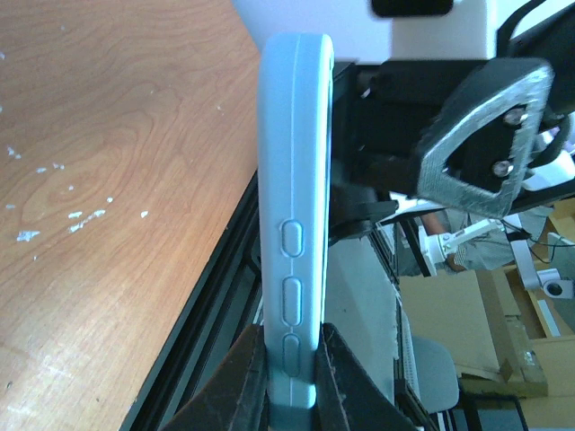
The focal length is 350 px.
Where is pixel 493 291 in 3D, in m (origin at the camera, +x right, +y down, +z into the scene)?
(1.903, 0.681, 3.171)

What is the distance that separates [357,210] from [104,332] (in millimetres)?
256

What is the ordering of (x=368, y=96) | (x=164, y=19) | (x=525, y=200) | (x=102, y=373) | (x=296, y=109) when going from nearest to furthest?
(x=296, y=109) → (x=368, y=96) → (x=102, y=373) → (x=164, y=19) → (x=525, y=200)

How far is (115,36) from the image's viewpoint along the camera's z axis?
1.060 ft

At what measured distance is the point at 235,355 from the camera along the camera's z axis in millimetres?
72

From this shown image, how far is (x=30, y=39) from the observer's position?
0.251 metres

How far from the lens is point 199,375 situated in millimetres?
293

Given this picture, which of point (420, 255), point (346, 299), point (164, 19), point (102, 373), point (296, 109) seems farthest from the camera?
point (420, 255)

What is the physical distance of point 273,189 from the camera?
0.212ft

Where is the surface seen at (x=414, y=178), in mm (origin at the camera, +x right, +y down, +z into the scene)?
(40, -12, 108)

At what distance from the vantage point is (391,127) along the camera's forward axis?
0.184 metres

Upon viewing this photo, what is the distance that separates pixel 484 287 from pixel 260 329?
12.107 feet

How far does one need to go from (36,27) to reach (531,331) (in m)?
3.910

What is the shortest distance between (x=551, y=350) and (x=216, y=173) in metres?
3.643

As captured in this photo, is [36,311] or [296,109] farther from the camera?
[36,311]

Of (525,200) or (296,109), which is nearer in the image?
(296,109)

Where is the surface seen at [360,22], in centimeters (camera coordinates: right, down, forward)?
(12.8, -32.6, 58.6)

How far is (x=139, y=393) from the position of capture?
0.247 m

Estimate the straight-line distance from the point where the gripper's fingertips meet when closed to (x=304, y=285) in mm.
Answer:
33

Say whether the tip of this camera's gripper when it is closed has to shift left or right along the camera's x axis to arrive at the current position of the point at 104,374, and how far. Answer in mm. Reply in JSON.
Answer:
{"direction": "left", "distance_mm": 120}

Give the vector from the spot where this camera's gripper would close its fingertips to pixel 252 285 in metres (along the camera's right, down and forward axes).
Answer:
(-0.037, 0.043, 0.300)

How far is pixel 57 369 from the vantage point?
0.207 m

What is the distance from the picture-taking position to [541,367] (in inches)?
111.99

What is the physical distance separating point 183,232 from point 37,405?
169mm

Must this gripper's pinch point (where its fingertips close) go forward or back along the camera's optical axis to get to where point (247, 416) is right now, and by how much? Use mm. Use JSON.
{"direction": "back", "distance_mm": 38}

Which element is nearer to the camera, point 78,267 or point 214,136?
point 78,267

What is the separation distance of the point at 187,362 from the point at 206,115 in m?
0.273
